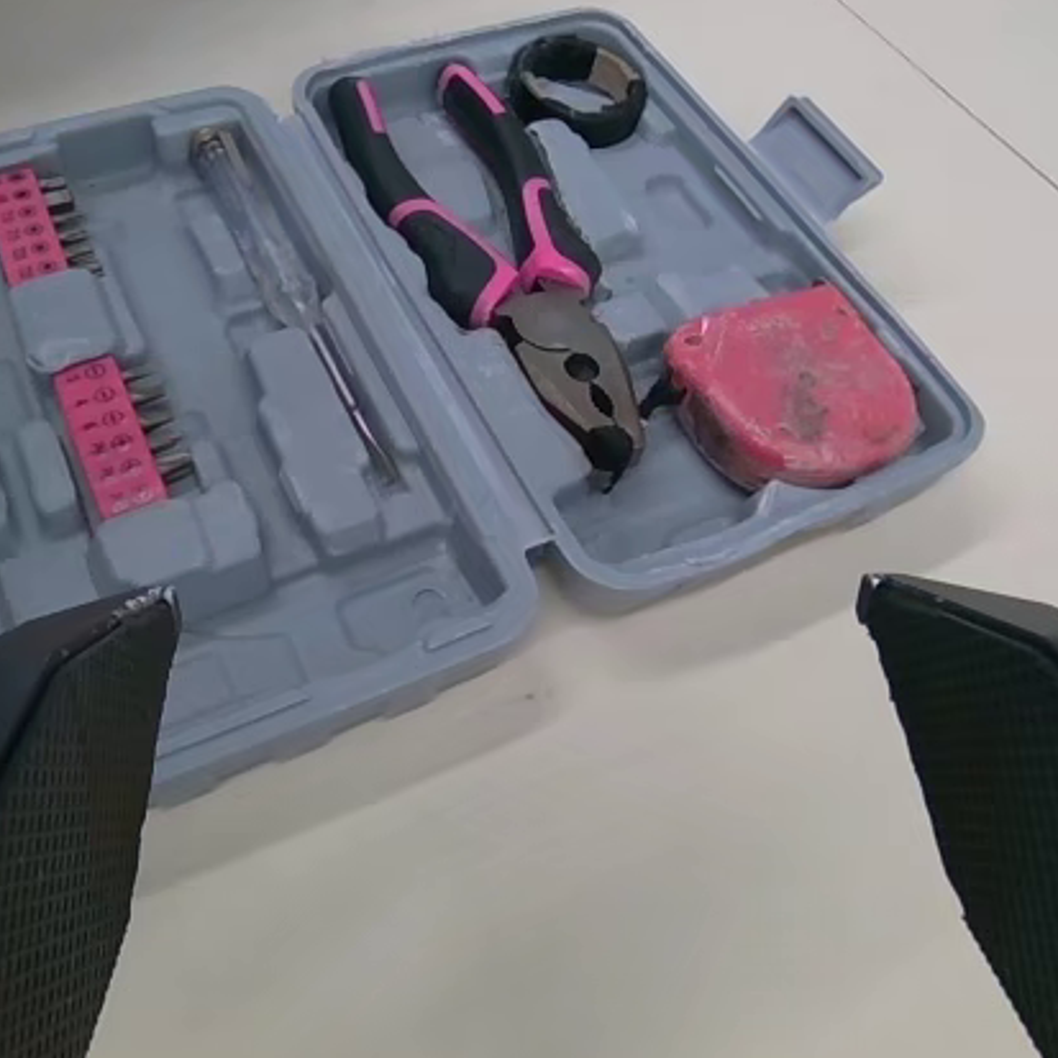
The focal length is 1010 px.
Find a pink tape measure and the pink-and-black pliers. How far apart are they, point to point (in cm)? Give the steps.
Pink tape measure: at (782, 390), depth ≈ 25.5 cm
Pink-and-black pliers: at (495, 262), depth ≈ 27.3 cm
Difference across the image ≈ 8.0 cm
Depth difference = 27.3 - 25.5 = 1.8 cm
Straight-line distance = √(difference across the image² + depth difference²) = √(8.0² + 1.8²) = 8.2 cm
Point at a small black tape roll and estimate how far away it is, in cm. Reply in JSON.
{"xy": [585, 80], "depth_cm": 34.0}
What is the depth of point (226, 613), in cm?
22.8
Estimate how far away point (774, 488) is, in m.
0.246
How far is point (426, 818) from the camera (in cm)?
21.8
